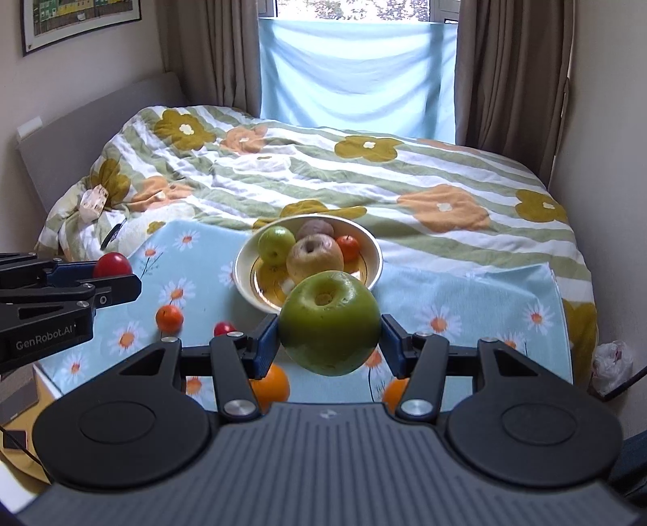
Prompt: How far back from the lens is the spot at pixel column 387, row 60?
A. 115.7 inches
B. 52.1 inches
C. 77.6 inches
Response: B. 52.1 inches

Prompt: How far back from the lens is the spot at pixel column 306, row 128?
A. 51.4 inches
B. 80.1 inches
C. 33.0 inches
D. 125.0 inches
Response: A. 51.4 inches

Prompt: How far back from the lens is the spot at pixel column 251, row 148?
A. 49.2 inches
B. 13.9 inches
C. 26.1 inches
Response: A. 49.2 inches

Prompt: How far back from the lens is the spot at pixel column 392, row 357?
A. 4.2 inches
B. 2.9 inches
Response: A. 4.2 inches

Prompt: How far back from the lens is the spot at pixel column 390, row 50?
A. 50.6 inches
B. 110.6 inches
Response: A. 50.6 inches

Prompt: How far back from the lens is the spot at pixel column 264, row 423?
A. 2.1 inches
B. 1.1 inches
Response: A. 2.1 inches

